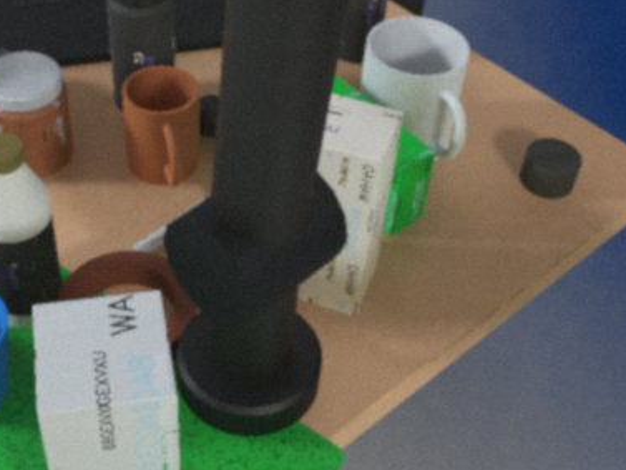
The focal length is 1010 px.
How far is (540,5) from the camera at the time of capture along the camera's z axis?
276.9 centimetres

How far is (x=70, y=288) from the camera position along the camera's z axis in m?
0.784

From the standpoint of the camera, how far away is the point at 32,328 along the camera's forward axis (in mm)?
784

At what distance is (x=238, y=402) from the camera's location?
712mm

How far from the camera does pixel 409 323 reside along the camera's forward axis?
32.25 inches

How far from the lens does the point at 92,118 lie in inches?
37.83

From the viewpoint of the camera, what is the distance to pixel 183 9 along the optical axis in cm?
107.6

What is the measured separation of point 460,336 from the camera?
81.4 cm

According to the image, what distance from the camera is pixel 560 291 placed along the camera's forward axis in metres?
2.063
